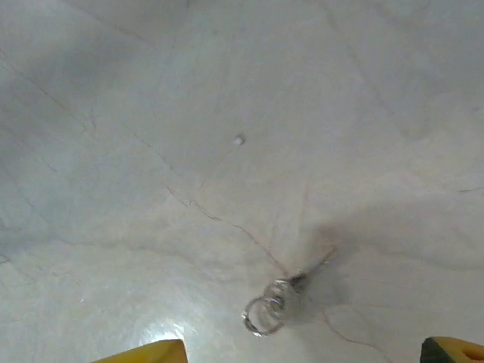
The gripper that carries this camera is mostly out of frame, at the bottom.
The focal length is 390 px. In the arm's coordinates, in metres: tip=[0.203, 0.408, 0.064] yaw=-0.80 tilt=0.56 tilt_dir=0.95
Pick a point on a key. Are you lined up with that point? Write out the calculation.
Key: pixel (305, 276)
Going straight down, the gripper lands at: (319, 320)
Error right in the image ≈ -0.004 m
Error up in the image ≈ 0.015 m
Image right, in the arm's axes = (cos(yaw), sin(yaw)) = (cos(-0.80), sin(-0.80)) = (0.697, -0.717)
Image up, in the arm's axes = (-sin(yaw), cos(yaw)) = (0.717, 0.697)
Move = error right × image right + error up × image up = -0.004 × (0.697, -0.717) + 0.015 × (0.717, 0.697) = (0.008, 0.013) m
New position = tip + move = (0.203, 0.408) + (0.008, 0.013) = (0.211, 0.421) m
Distance to move = √(0.008² + 0.013²) = 0.015 m
Lined up (within 0.02 m)? 0.015 < 0.02, so yes
